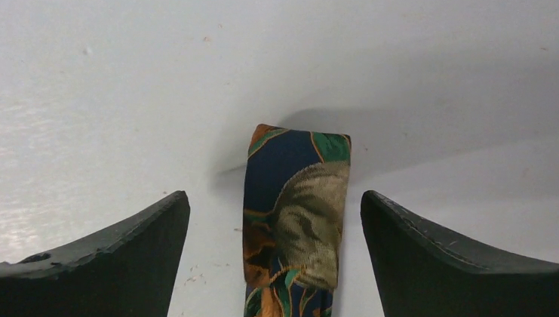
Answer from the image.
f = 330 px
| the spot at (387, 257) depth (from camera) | 11.5 centimetres |
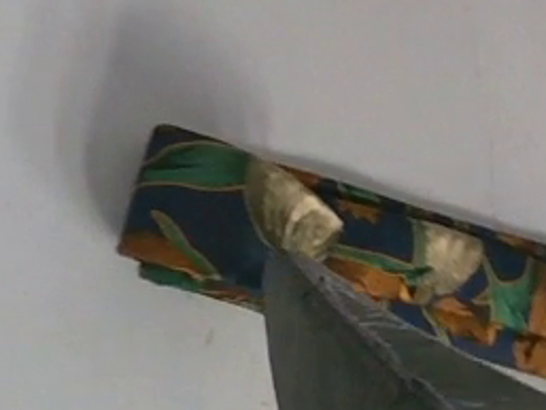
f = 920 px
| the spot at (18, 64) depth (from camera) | 25.5 centimetres |
